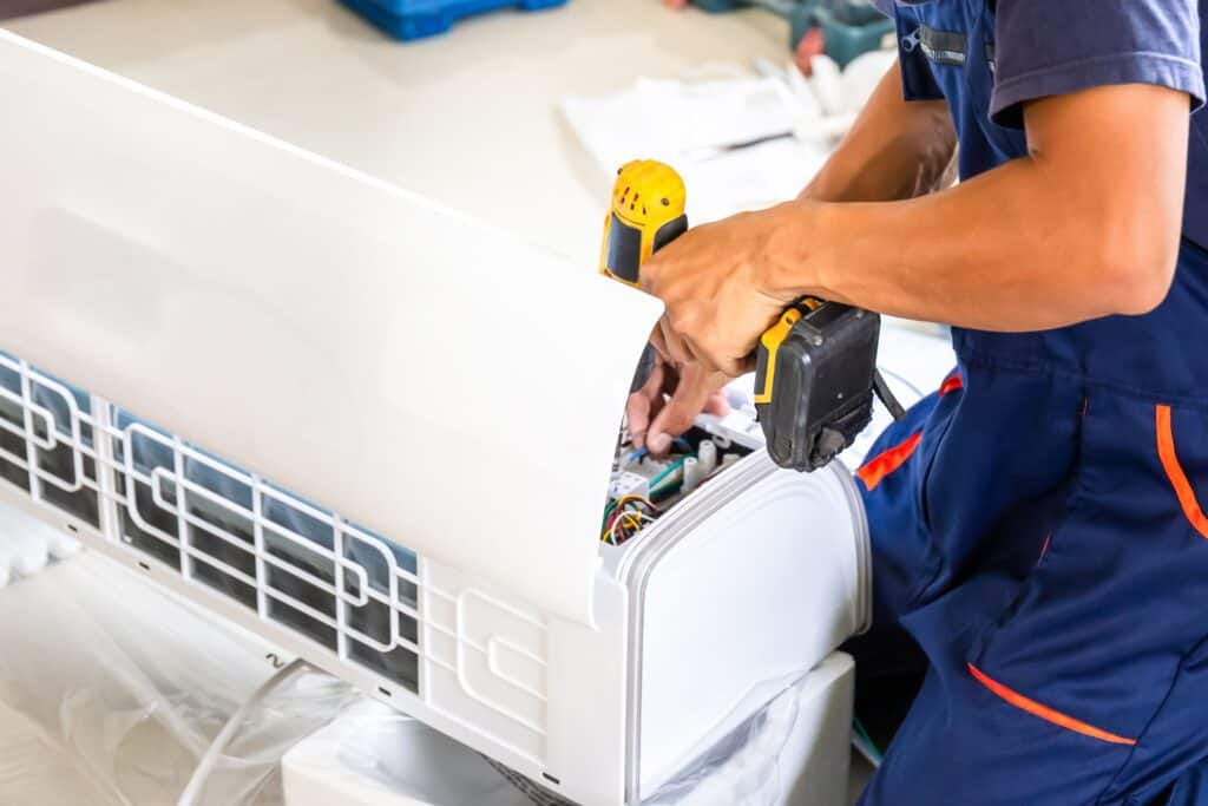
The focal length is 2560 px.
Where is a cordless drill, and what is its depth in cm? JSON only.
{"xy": [787, 355], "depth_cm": 144.6}
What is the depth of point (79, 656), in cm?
190.6
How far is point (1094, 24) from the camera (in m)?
1.317
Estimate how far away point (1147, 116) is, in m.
1.322
